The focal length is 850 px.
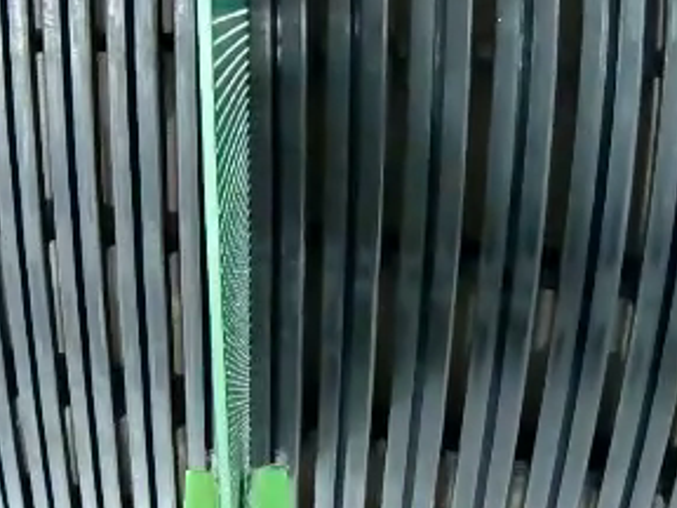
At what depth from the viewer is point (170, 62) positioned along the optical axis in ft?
0.571

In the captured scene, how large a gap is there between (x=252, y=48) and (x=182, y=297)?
5.9cm

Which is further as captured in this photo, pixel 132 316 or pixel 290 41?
pixel 132 316

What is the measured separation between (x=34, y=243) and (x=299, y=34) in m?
0.082

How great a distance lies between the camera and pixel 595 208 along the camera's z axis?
6.37 inches

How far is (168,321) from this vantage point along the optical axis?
191 millimetres

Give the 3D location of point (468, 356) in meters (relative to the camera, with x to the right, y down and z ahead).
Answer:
(0.028, 0.022, 0.180)

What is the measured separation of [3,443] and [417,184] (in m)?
0.133

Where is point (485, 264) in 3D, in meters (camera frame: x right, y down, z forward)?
(0.030, 0.002, 0.169)

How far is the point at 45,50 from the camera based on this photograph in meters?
0.178

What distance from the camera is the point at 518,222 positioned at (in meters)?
0.167

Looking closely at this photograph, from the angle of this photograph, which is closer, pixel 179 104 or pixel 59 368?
pixel 179 104

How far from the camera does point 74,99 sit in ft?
0.589

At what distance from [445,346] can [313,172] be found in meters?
0.045

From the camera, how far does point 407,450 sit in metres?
0.187

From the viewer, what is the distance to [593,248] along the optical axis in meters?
0.165

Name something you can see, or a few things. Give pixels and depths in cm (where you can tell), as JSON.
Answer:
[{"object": "rack", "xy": [572, 234], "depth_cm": 16.3}, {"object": "PCB", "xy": [238, 255]}]
